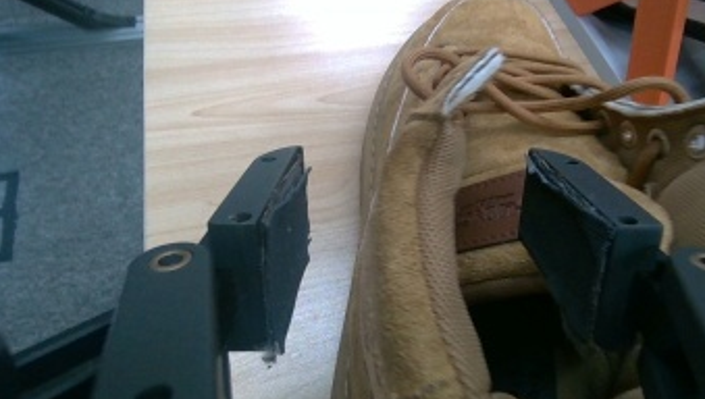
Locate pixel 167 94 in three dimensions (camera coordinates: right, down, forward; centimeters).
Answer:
(-11.2, -6.4, 28.3)

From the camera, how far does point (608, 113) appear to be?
6.17 inches

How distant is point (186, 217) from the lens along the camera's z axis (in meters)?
0.243

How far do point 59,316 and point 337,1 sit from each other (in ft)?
2.561

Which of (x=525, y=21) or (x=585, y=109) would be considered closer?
(x=585, y=109)

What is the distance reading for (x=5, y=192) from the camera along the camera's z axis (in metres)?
0.925

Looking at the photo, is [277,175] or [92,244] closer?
[277,175]

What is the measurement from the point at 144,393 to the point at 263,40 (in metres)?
0.287

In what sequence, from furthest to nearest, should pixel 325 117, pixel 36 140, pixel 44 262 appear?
pixel 36 140 > pixel 44 262 > pixel 325 117

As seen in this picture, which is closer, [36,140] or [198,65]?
[198,65]

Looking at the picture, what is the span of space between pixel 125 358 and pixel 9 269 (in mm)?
997

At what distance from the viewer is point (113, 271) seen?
0.862 meters

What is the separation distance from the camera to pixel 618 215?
0.247ft

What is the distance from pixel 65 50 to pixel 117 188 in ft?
1.349

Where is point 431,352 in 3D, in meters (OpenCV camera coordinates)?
(0.015, 0.029, 0.086)

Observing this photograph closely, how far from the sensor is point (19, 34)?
3.576 feet

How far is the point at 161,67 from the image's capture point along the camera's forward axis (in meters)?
0.293

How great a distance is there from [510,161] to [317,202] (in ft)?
0.404

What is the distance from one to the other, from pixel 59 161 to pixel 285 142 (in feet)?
2.927

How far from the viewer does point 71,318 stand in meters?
0.821

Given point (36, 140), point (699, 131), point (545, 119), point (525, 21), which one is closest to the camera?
point (699, 131)

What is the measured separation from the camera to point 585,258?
80mm

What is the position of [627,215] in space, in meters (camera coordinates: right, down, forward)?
(0.048, 0.003, 0.075)
